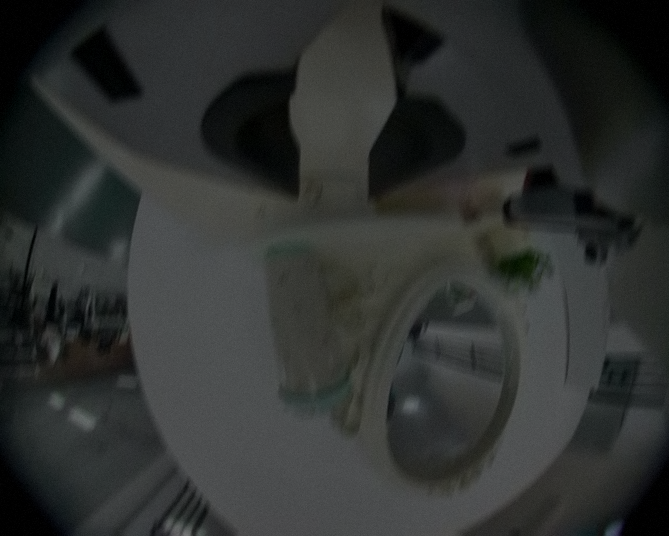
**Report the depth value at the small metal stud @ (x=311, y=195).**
192 millimeters

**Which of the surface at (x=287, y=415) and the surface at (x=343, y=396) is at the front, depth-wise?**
the surface at (x=343, y=396)

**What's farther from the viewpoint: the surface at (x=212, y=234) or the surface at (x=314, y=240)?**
the surface at (x=212, y=234)

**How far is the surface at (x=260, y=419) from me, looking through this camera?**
227 millimeters

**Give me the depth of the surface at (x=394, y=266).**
315 millimeters

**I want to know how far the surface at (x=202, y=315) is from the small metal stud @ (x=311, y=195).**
303 millimeters

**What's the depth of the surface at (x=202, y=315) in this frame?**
266 millimeters

